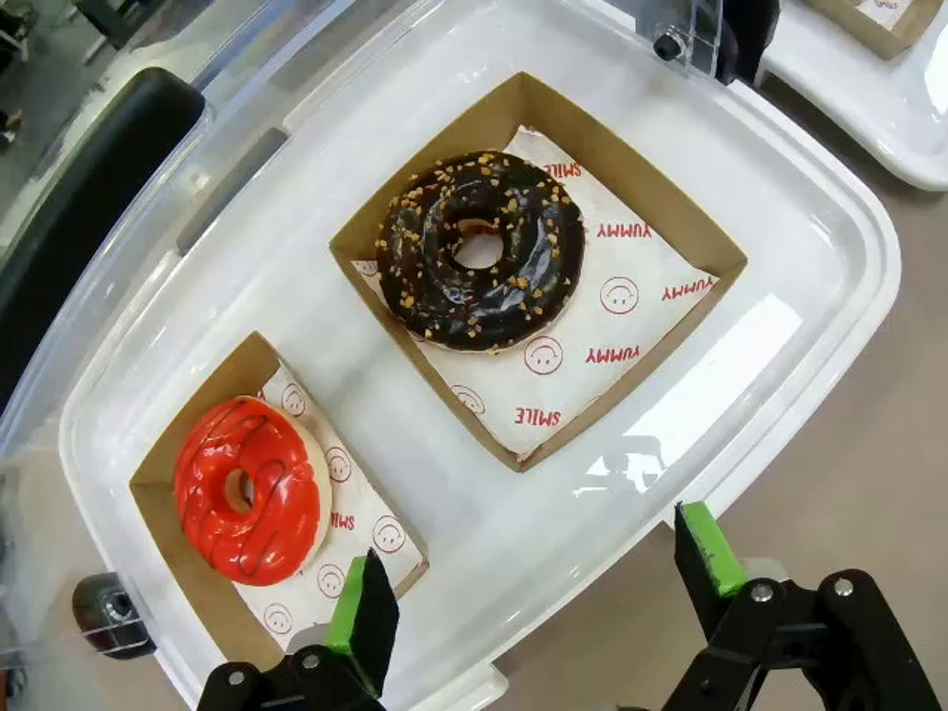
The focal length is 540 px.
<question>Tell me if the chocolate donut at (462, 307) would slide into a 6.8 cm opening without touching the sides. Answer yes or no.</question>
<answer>No.</answer>
